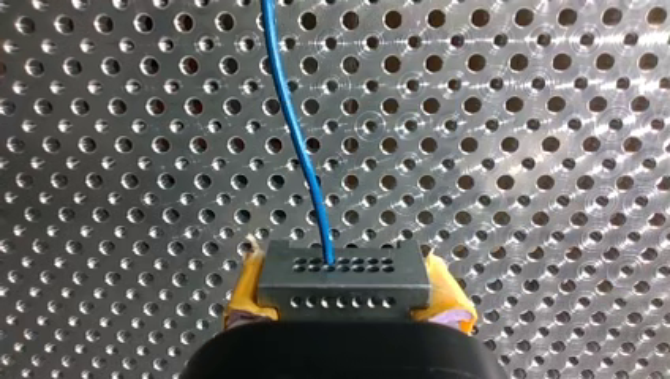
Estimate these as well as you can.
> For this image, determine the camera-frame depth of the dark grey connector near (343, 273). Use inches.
Looks like 4.5 in.
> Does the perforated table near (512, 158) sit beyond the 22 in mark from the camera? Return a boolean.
false
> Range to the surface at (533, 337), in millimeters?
Around 279 mm.
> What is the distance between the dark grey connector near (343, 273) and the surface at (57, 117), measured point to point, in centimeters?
21.0 cm
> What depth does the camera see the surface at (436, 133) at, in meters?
0.242 m or so.
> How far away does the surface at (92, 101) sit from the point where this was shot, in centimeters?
Approximately 24.7 cm.
